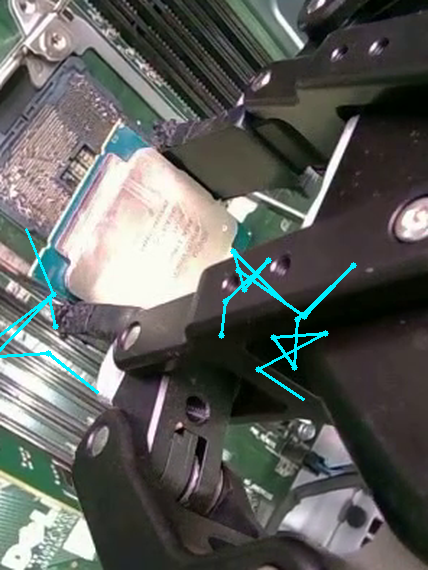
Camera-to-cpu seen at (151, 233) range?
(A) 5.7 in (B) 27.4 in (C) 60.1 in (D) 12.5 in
A

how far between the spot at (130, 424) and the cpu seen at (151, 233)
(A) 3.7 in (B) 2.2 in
B

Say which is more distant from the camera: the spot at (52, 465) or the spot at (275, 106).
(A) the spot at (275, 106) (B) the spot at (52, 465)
B

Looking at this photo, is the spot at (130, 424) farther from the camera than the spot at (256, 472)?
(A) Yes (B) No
B

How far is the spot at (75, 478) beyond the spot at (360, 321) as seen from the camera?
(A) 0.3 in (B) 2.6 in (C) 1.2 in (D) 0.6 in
C

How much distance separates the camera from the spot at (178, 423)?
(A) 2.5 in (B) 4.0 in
B

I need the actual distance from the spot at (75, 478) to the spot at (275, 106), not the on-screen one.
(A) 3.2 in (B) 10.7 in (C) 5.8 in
A

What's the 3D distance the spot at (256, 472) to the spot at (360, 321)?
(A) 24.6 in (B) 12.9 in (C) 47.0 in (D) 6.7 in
D

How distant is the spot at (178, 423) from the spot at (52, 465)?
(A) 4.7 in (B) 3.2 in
B

